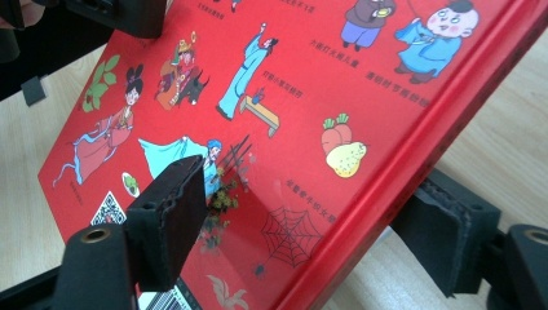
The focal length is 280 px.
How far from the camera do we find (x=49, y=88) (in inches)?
12.50

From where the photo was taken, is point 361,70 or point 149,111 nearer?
point 361,70

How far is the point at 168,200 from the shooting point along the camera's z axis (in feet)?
0.22

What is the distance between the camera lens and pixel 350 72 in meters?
0.07

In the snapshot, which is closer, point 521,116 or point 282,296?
point 282,296

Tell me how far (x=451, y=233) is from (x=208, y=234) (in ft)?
0.22

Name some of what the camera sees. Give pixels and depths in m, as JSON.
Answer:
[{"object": "cover", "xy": [291, 97], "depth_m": 0.082}, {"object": "book", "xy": [190, 118], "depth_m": 0.102}]

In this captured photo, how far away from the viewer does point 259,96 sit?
0.288 feet

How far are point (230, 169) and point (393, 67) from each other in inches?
2.14

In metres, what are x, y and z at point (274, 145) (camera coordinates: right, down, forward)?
(0.000, -0.003, 0.082)

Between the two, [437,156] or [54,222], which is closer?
[437,156]

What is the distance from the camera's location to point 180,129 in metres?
0.10

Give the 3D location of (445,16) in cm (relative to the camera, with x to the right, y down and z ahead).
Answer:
(4.0, -3.3, 6.5)

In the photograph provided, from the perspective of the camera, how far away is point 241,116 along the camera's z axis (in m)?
0.09

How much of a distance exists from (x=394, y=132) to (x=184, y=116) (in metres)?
0.07

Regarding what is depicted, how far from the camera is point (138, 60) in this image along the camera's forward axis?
13.9cm

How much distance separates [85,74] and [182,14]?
25.6 centimetres

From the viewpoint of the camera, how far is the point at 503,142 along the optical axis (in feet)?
0.62
